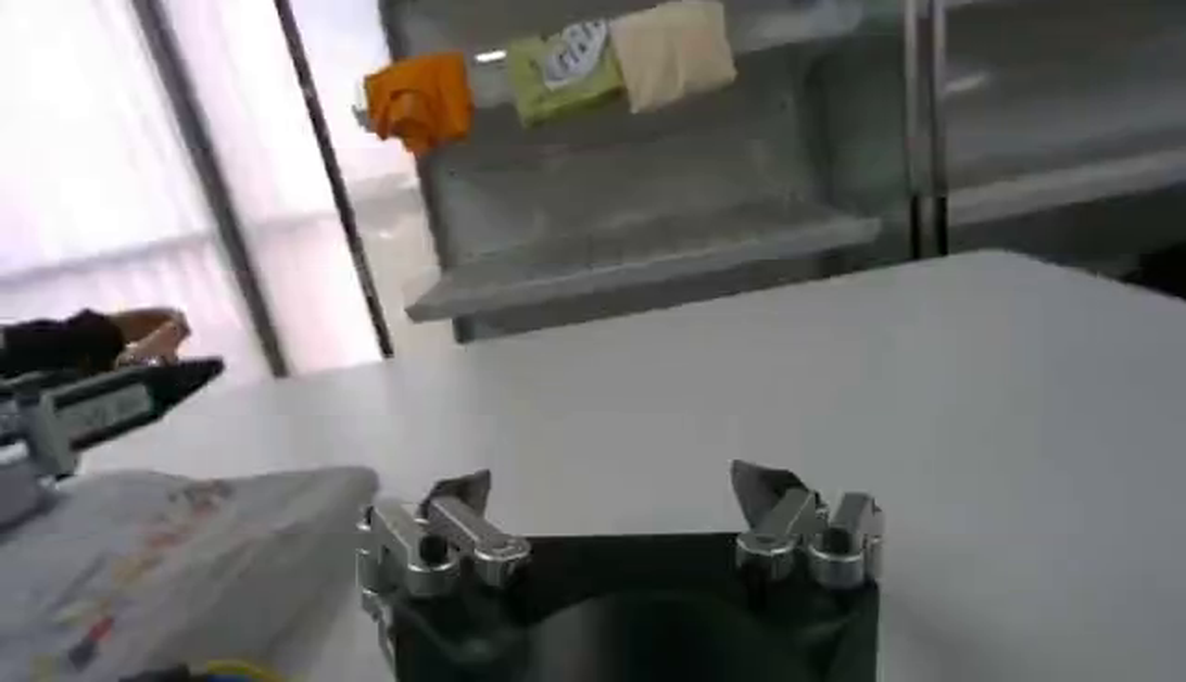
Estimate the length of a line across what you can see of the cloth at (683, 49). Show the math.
Real size ~ 18.4 cm
Endpoints: (621, 67), (726, 37)
Apparent size = sqrt((726 - 621)**2 + (67 - 37)**2) = 109 px
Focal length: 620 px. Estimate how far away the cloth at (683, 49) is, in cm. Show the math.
Distance from the camera = focal length * real size / apparent size = 620 * 18.4 / 109 = 104.7 cm
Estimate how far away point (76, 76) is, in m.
1.699
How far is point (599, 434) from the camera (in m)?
0.391
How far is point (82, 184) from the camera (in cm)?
179.9
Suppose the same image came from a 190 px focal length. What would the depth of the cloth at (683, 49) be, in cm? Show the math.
Distance from the camera = focal length * real size / apparent size = 190 * 18.4 / 109 = 32.1 cm
